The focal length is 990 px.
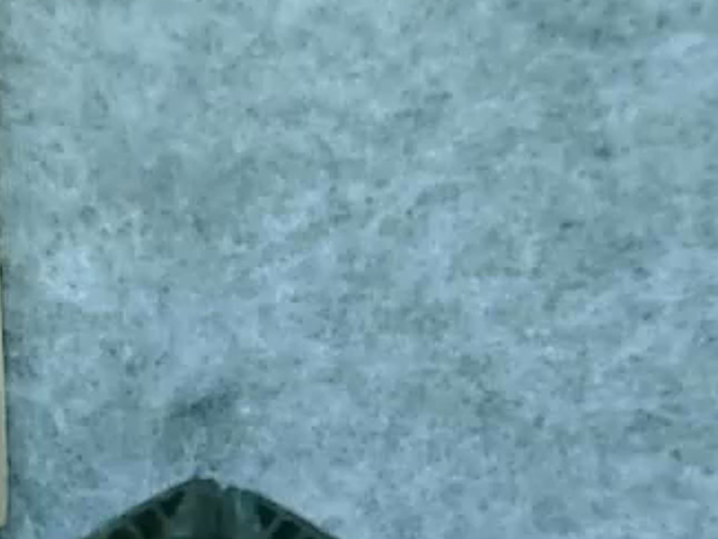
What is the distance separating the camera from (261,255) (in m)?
0.140

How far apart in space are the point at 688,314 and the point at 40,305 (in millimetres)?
89

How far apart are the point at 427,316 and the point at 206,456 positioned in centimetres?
3.6

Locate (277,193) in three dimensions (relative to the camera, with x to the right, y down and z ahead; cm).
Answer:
(-1.2, -1.1, 14.2)

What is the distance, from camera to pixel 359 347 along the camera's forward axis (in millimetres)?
137

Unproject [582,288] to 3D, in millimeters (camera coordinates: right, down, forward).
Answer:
(30, 3, 137)

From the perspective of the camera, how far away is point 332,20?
147 mm

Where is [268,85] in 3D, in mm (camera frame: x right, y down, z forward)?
(-13, -27, 145)

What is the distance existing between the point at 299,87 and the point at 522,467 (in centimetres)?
6.2

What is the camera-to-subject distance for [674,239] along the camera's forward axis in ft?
0.452

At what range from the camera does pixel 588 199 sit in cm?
14.0

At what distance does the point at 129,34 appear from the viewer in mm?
148

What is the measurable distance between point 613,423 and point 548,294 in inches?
0.74

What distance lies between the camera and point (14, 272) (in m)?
0.141

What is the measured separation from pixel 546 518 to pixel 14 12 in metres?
0.107

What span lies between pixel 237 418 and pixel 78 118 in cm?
5.1

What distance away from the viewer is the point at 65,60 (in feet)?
0.485

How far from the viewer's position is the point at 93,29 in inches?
5.85
